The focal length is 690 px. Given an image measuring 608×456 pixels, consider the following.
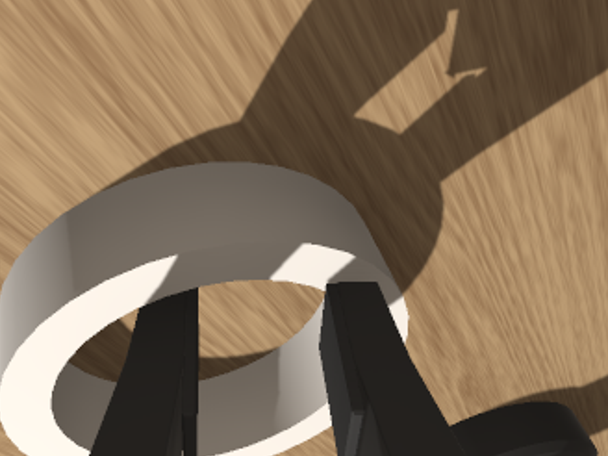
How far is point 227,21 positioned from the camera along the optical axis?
125 millimetres

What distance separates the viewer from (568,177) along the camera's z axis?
0.19m

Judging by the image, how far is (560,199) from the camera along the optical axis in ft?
0.65

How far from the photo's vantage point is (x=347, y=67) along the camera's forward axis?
14.1 centimetres

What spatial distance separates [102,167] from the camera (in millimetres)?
140

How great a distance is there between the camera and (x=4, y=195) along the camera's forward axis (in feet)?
0.45

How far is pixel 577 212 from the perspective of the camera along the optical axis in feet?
0.67

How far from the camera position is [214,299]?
18.3cm

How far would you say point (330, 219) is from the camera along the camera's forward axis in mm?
151
